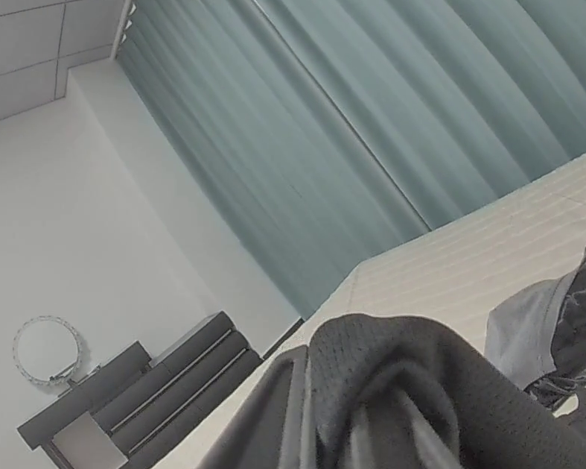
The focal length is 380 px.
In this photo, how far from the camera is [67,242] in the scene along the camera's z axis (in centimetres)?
285.7

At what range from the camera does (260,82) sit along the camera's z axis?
2.147m

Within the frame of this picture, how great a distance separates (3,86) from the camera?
2460mm

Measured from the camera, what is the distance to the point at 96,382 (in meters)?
2.401

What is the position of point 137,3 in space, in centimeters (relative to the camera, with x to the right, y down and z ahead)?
(-126.4, -174.9, 255.1)

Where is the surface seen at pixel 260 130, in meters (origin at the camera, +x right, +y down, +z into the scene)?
(-0.207, -0.645, 2.366)

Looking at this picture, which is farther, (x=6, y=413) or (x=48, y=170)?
(x=48, y=170)

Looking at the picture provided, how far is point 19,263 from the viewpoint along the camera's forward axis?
2634 millimetres

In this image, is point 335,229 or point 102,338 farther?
point 102,338

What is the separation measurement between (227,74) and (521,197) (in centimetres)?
187.3

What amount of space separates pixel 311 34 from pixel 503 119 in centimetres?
102.2

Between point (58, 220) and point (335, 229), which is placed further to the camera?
point (58, 220)

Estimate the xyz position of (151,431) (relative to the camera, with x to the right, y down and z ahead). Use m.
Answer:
(-0.951, 1.357, 2.490)

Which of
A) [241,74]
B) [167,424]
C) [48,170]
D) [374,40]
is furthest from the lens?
[48,170]

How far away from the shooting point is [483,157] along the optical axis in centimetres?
155.1

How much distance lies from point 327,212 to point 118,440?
2.020 meters

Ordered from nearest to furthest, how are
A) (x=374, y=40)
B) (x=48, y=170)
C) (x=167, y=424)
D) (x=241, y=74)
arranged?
(x=374, y=40)
(x=241, y=74)
(x=167, y=424)
(x=48, y=170)

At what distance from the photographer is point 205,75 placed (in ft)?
8.018

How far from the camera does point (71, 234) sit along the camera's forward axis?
2889 millimetres

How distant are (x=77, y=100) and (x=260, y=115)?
6.180ft

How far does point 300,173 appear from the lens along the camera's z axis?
7.644ft

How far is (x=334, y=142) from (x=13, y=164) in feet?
8.775

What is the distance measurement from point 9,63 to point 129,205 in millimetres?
1484
